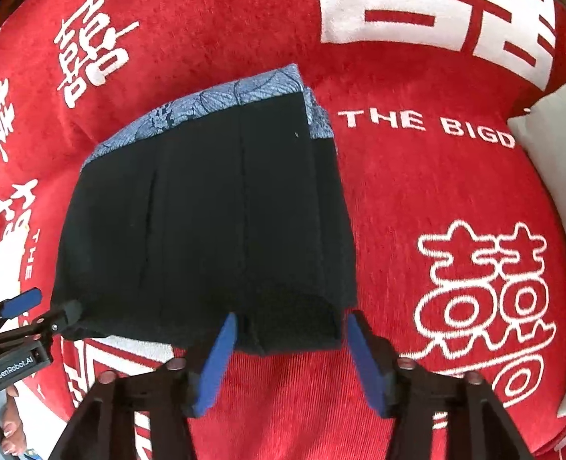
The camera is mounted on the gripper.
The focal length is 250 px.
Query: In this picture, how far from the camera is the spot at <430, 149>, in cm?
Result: Approx. 20.0 centimetres
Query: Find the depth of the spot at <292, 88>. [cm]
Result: Approx. 14.6 centimetres
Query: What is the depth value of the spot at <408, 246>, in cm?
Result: Approx. 17.1 centimetres
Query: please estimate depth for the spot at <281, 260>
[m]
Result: Approx. 0.124 metres
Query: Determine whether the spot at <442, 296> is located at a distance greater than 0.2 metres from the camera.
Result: No
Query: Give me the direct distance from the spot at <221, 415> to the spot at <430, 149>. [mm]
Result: Approx. 302 millimetres
